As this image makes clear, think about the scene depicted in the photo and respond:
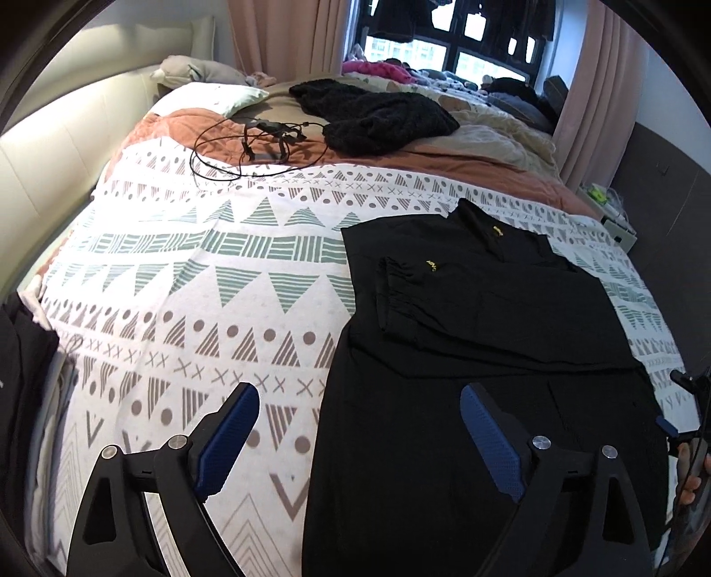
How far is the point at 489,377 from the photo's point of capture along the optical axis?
0.930 feet

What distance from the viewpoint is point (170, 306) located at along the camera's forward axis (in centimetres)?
29.7

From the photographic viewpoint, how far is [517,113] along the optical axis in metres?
1.11

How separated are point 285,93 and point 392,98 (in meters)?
0.42

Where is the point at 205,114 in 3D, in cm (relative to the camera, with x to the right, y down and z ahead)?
(-44.4, -56.7, 55.2)

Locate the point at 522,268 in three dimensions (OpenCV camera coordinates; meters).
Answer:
(0.300, -0.072, 0.425)

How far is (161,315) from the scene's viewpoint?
0.28m

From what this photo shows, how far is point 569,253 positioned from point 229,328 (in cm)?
75.0

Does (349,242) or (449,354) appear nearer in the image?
(449,354)

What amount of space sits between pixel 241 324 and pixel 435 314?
23.6cm

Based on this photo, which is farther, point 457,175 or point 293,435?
point 457,175

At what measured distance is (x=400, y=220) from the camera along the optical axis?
0.45m

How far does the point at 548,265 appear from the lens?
1.458 feet

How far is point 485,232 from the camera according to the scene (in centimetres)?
45.5

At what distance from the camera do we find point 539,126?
1093 mm

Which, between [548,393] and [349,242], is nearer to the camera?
[548,393]

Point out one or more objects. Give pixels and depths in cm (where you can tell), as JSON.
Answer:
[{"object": "pillow", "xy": [209, 100], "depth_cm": 57.4}, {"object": "patterned bedcover", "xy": [200, 289], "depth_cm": 33.0}, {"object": "pale headboard", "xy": [45, 156]}, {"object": "large black shirt", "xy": [489, 311], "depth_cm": 34.6}, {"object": "black knit garment", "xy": [378, 111], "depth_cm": 65.5}]

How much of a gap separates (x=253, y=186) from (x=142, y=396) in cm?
44.0
